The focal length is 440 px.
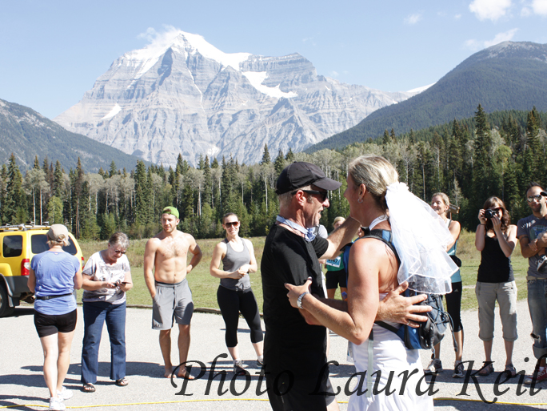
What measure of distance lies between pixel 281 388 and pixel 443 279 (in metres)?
1.20

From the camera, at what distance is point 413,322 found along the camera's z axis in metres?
2.47

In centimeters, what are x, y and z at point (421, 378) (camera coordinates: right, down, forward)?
(84, 98, 251)

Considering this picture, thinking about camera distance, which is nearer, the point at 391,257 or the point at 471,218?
the point at 391,257

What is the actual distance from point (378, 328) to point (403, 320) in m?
0.16

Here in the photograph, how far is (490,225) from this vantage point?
18.7 feet

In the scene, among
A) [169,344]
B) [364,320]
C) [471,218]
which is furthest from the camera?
[471,218]

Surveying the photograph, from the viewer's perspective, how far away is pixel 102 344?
26.8 feet

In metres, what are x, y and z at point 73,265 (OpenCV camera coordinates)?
(-2.47, 0.74, 5.48)

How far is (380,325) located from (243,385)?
3.68 metres

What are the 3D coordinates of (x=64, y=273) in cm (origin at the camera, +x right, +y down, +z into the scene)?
(-252, 82, 534)

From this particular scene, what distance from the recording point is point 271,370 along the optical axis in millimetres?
2809

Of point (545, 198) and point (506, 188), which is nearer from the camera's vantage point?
point (545, 198)

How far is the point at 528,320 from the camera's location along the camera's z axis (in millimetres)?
8563

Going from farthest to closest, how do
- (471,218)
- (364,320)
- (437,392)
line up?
(471,218)
(437,392)
(364,320)

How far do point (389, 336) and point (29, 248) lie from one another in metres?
10.9

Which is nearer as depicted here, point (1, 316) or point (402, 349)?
point (402, 349)

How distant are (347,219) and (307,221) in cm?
90

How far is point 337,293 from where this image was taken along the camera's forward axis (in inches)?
547

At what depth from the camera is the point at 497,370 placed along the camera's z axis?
5.73 metres

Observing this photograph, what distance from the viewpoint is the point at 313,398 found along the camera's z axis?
2.77m

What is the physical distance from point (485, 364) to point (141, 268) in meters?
21.5

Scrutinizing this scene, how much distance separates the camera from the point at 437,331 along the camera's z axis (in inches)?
100
